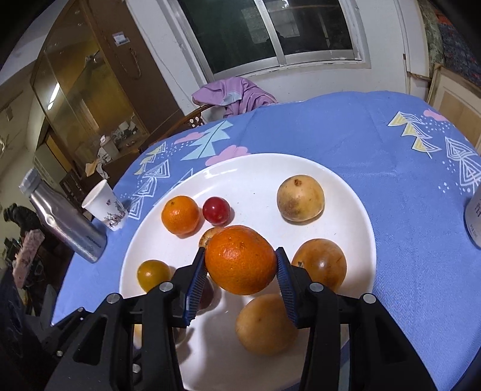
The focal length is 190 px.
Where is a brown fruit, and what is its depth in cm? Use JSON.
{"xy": [321, 257], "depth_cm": 10.4}
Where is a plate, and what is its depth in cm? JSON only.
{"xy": [214, 360], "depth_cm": 11.1}
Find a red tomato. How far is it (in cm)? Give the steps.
Location: (216, 209)
Opposite edges: (202, 210), (230, 210)
Size in the image = 230 - 202 = 28 px
Actual size: about 3.0 cm
Depth = focal length * actual size / size in the image = 190 * 3.0 / 28 = 20.4 cm
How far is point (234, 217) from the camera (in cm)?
21.1
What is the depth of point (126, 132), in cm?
124.8
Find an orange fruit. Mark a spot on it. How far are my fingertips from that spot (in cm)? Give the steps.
Where the fingertips would meet: pixel (243, 256), depth: about 12.9 cm
Orange fruit: pixel (241, 262), depth: about 9.7 cm
Forward = object depth - fingertip depth = 9.7 - 12.9 = -3.2 cm
Right of the fingertips: about -0.1 cm
Down from the fingertips: about -0.5 cm
Distance = sqrt(forward^2 + right^2 + down^2) = sqrt((-3.2)^2 + (-0.1)^2 + (-0.5)^2) = 3.2 cm
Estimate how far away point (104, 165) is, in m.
1.02
